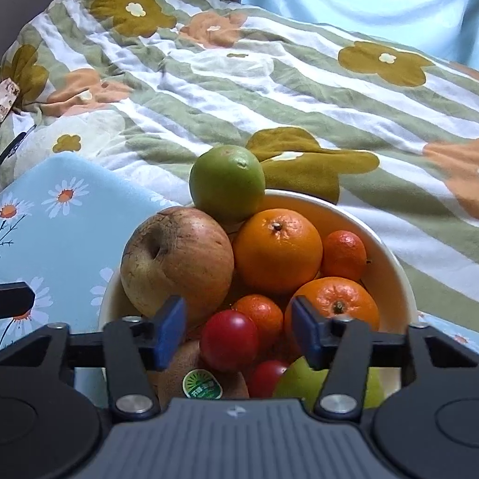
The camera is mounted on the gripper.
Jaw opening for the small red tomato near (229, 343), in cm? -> 3.2 cm
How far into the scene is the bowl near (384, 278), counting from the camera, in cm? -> 21.7 cm
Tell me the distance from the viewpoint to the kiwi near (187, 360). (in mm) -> 180 mm
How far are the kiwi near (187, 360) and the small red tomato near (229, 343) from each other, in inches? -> 1.1 in
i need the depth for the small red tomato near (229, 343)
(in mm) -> 173 mm
